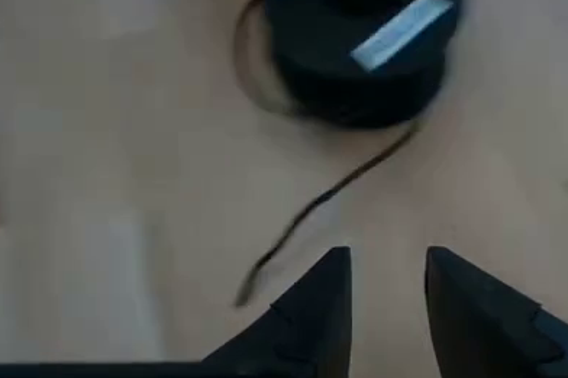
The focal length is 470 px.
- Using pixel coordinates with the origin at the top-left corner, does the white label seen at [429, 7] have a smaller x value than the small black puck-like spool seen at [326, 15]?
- No
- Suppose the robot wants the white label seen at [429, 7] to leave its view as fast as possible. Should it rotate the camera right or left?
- Left
